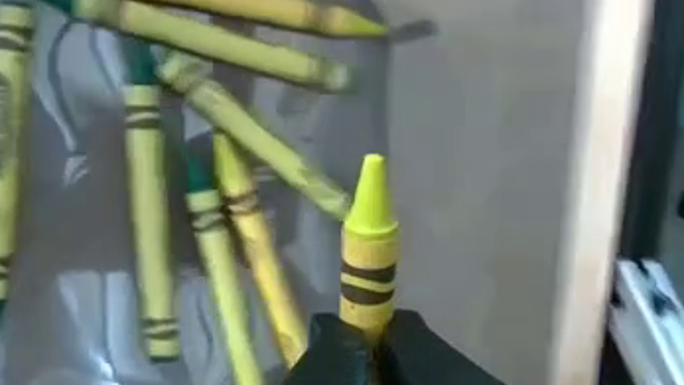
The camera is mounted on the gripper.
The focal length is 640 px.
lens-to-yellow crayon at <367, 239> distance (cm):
9
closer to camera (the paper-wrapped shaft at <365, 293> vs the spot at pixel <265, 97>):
paper-wrapped shaft at <365, 293>
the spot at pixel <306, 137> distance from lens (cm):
20
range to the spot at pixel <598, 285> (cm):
25
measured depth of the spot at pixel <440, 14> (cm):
22
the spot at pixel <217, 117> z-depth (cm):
19
